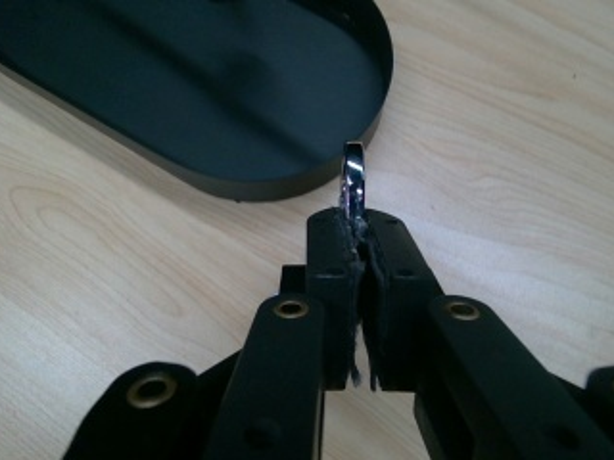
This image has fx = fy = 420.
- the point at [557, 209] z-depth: 23.2 centimeters
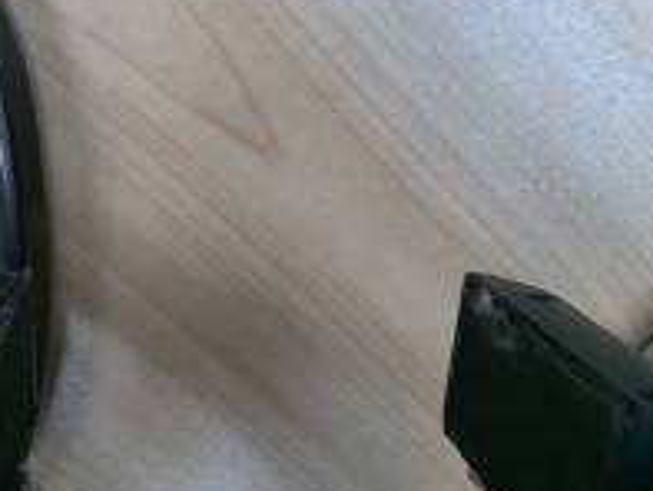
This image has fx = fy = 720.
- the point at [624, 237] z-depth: 14.0 centimeters
